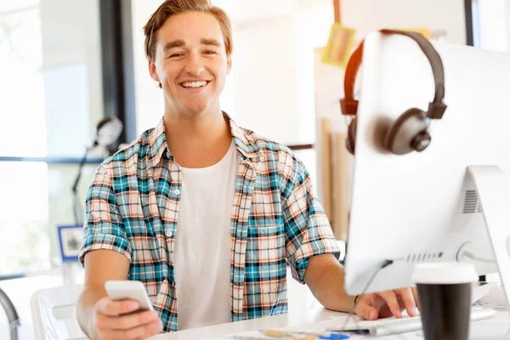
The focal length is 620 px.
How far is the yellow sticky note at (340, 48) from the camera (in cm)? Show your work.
Opposite edges: (345, 26), (332, 65)
Actual span across the view: about 20.0 cm
Apparent span = sqrt((345 - 332)^2 + (65 - 26)^2) = 41 px
Depth = focal length * actual span / apparent span = 620 * 20.0 / 41 = 302.4 cm
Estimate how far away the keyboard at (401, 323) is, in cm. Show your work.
Opposite edges: (328, 330), (495, 314)
Actual span across the view: about 27.0 cm
Apparent span = sqrt((495 - 328)^2 + (330 - 314)^2) = 168 px
Depth = focal length * actual span / apparent span = 620 * 27.0 / 168 = 99.6 cm
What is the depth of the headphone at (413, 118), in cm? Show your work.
Opposite edges: (395, 29), (395, 154)
Actual span across the view: about 16.0 cm
Apparent span = 154 - 29 = 125 px
Depth = focal length * actual span / apparent span = 620 * 16.0 / 125 = 79.4 cm
